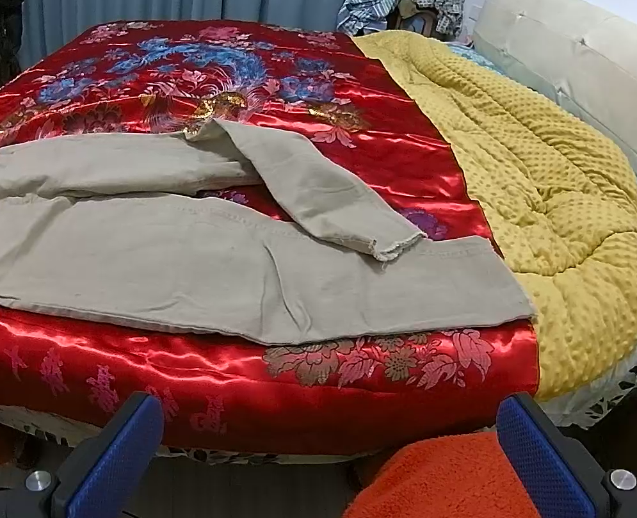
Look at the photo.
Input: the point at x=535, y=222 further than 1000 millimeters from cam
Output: No.
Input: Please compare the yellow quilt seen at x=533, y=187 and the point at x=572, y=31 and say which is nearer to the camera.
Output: The yellow quilt seen at x=533, y=187.
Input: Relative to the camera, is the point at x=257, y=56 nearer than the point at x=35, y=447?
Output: No.
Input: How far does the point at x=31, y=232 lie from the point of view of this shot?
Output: Approximately 413 millimeters.
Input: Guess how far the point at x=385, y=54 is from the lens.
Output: Approximately 1421 millimeters.
